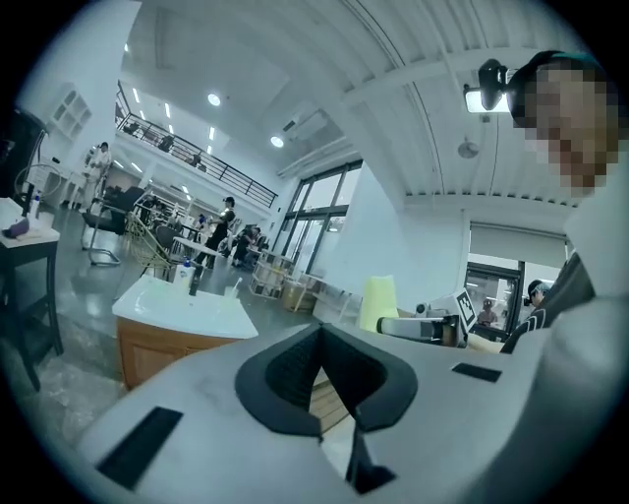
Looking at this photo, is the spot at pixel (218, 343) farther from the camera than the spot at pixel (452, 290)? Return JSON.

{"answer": false}

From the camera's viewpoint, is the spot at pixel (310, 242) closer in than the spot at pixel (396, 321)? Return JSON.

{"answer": false}

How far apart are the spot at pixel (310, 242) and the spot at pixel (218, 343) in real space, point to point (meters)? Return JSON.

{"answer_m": 3.95}

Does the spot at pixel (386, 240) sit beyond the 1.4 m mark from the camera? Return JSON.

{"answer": true}

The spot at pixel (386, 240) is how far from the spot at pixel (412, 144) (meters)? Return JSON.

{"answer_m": 1.54}

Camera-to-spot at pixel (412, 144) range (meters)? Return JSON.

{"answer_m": 1.41}

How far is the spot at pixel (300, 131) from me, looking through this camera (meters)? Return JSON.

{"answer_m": 4.14}

